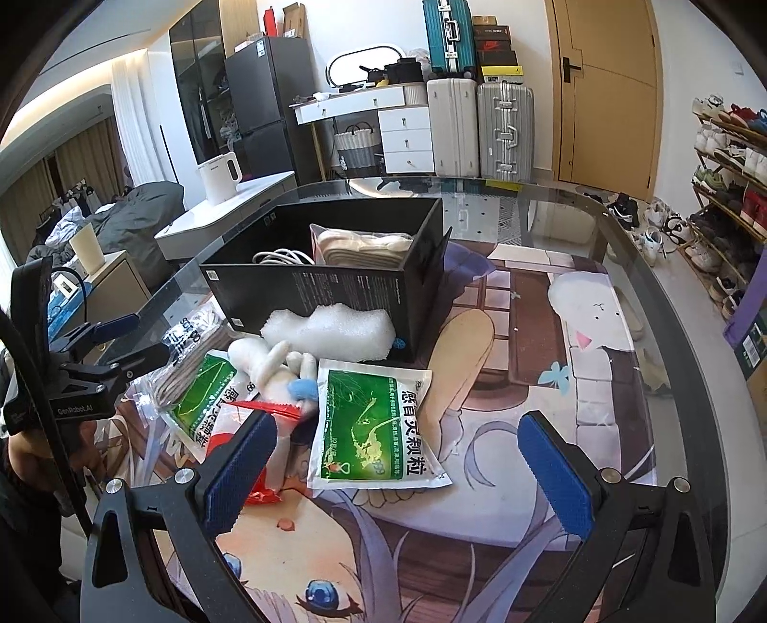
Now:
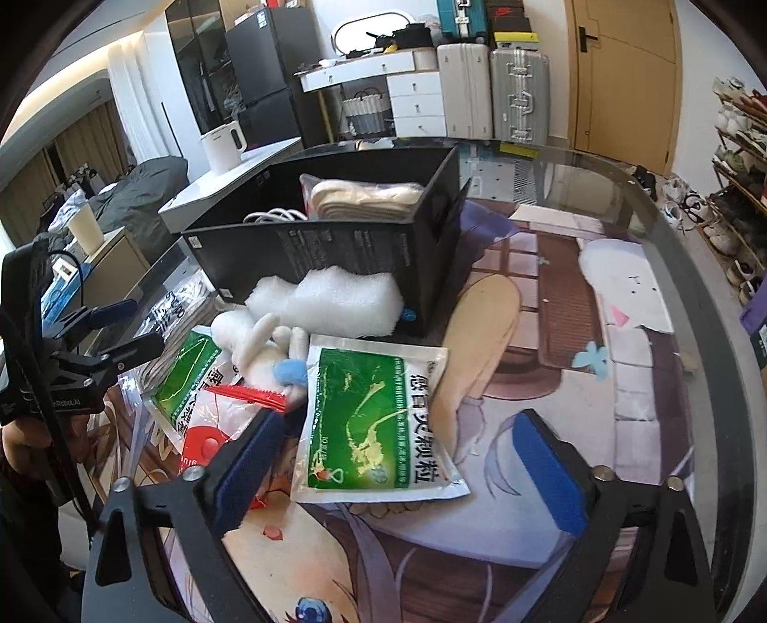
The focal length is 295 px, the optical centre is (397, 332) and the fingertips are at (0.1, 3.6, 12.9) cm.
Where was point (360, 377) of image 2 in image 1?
[361, 393]
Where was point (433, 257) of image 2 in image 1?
[420, 296]
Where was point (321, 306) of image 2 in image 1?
[328, 336]
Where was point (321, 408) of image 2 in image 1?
[331, 416]
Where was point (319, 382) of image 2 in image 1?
[329, 396]
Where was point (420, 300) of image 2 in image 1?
[409, 332]
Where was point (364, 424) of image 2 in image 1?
[365, 428]
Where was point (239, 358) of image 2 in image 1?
[258, 378]
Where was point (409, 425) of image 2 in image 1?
[401, 429]
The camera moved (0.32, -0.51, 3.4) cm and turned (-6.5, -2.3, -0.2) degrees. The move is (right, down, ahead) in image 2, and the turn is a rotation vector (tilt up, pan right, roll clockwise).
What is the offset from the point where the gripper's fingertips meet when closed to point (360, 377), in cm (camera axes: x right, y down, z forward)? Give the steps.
Same point in image 1: (361, 393)
Lens distortion: small
Corrected for the turn = (361, 393) rotated by (6.5, 2.3, 0.2) degrees = (373, 358)
Disparity in y = 358 - 377 = -19 px
Pixels from centre = 358 - 332 = 26 px
Depth = (focal length * move down - pixels from centre * move ahead) / disparity = (295 * (-0.51) - 26 * 3.4) / (-19) = (-150.45 - 88.4) / (-19) = -238.85 / (-19) = 12.6 cm
Right of the camera = (x - centre x) * depth / focal length = (360 - 397) * 12.6 / 295 = -1.6 cm
Down from the camera = (y - centre y) * depth / focal length = (377 - 332) * 12.6 / 295 = 1.9 cm
Offset = (right, down, depth) - fingertips = (-1.6, 1.9, 12.6) - (0.1, 3.6, 12.9) = (-1.7, -1.7, -0.3) cm
Between the fingers? maybe
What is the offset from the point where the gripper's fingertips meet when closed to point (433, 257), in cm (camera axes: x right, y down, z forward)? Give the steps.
Same point in image 1: (420, 296)
Lens distortion: small
Corrected for the turn = (420, 296) rotated by (6.5, 2.3, 0.2) degrees = (433, 261)
Disparity in y = 261 - 257 = 4 px, too small to triangulate
Depth by eye ~ 15.1 cm
Right of the camera ~ 1.9 cm
Down from the camera ~ -4.0 cm
Offset = (right, down, depth) - fingertips = (1.9, -4.0, 15.1) - (0.1, 3.6, 12.9) = (1.8, -7.6, 2.2) cm
Between the fingers? no
